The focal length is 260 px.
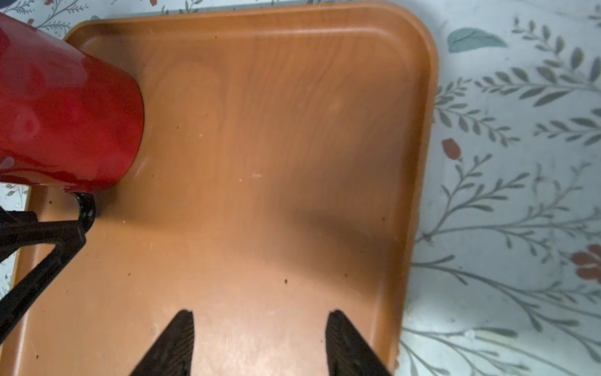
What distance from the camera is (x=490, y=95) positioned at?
131mm

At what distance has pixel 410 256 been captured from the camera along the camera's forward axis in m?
0.122

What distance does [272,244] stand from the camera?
0.146 meters

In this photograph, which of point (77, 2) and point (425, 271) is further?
point (77, 2)

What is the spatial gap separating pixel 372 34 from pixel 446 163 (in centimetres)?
7.0

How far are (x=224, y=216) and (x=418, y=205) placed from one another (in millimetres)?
100

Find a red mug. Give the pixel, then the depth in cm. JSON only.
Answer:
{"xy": [19, 99], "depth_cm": 10.1}

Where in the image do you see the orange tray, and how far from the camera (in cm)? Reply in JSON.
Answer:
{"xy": [265, 149], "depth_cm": 15.0}

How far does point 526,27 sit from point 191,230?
0.191m

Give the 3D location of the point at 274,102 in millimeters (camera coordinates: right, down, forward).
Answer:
(-16, -46, 150)

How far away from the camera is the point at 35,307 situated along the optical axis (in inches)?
7.37

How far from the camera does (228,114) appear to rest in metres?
0.156

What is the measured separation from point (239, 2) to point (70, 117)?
0.392ft

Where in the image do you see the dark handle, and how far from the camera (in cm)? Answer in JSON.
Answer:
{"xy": [86, 210], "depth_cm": 16.6}

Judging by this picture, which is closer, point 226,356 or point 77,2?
point 226,356

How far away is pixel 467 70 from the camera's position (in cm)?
13.3

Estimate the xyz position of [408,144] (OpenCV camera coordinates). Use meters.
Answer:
(0.049, -0.020, 0.133)

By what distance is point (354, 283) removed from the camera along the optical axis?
0.137 m

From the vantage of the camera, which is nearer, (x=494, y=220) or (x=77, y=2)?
(x=494, y=220)

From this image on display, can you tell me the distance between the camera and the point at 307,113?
14.5 cm
